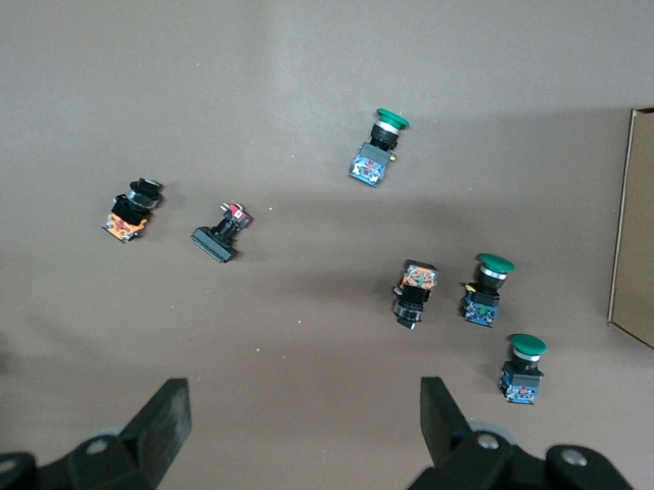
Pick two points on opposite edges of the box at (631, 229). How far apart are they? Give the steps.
Actual size ≈ 23.8 cm
Endpoints: (631, 113), (631, 334)
Size in the image = 334 - 113 = 221 px
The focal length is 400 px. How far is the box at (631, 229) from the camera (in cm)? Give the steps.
Distance = focal length × actual size / size in the image = 400 × 23.8 / 221 = 43.1 cm
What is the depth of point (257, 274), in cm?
48.7
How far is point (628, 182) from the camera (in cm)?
42.5
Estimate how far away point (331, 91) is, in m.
0.43
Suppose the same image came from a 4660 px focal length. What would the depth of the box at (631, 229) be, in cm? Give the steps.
Distance = focal length × actual size / size in the image = 4660 × 23.8 / 221 = 501.8 cm
